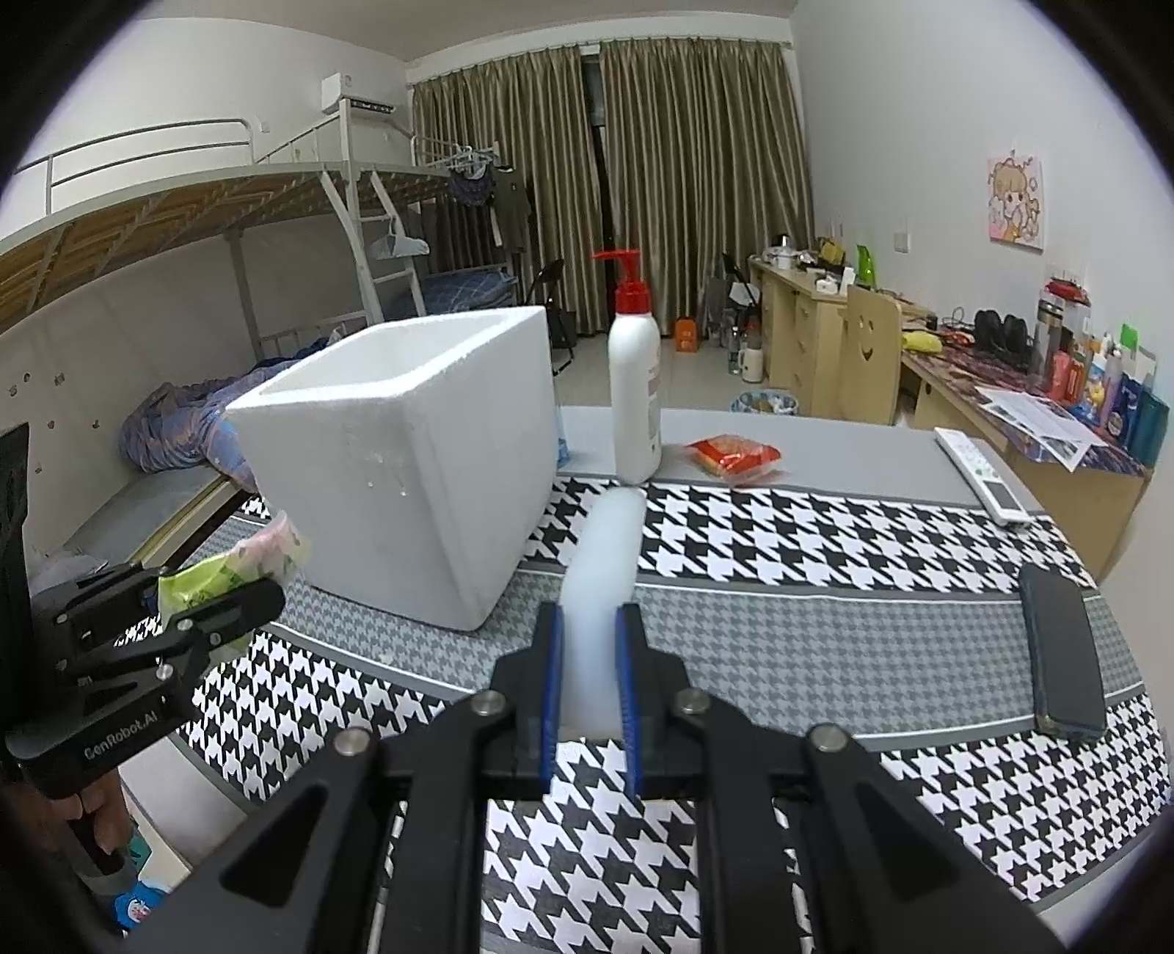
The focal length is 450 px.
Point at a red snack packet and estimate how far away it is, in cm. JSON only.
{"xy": [735, 459], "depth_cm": 38.4}
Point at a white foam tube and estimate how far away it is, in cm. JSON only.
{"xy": [601, 574], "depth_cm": 13.5}
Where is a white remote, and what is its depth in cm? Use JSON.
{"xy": [963, 452], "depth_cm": 37.3}
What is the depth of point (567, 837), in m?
0.16
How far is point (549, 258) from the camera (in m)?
3.46
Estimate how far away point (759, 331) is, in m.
2.69
